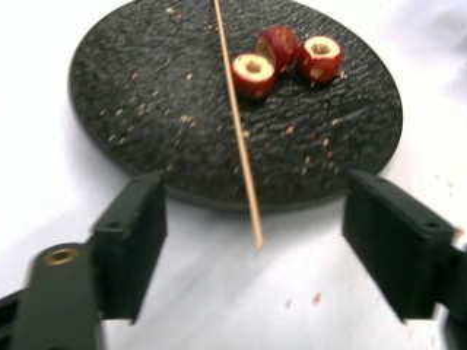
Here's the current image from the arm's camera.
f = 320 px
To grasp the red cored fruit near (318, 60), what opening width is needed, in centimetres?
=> 2.8 centimetres
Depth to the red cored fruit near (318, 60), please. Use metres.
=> 0.208 metres
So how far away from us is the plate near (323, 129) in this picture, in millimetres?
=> 195 millimetres
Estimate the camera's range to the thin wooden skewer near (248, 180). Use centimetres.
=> 16.1 centimetres
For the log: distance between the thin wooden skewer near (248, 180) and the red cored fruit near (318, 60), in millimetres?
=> 104 millimetres
